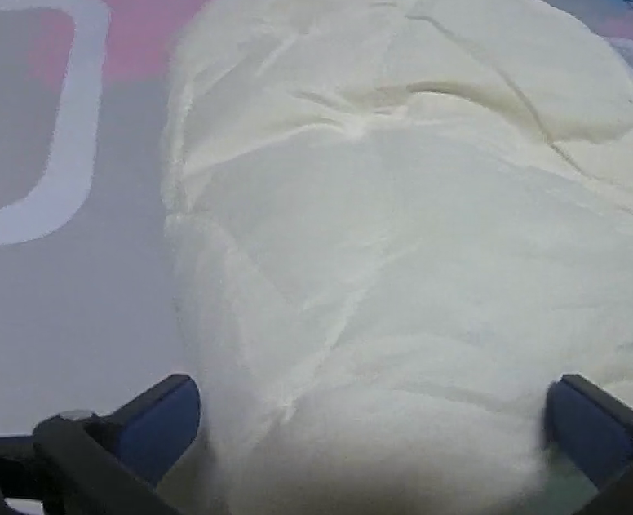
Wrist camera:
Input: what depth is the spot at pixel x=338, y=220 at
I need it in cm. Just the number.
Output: 15.8
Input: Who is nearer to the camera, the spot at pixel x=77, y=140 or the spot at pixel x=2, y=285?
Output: spot at pixel x=2, y=285
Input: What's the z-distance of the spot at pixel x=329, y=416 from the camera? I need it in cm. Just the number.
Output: 13.2
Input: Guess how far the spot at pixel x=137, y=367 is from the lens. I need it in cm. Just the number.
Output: 21.0
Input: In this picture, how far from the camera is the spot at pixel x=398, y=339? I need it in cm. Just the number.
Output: 14.1
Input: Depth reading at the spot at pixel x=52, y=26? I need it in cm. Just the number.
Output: 35.5
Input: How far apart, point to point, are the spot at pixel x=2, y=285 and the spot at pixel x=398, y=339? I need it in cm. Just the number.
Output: 16.5
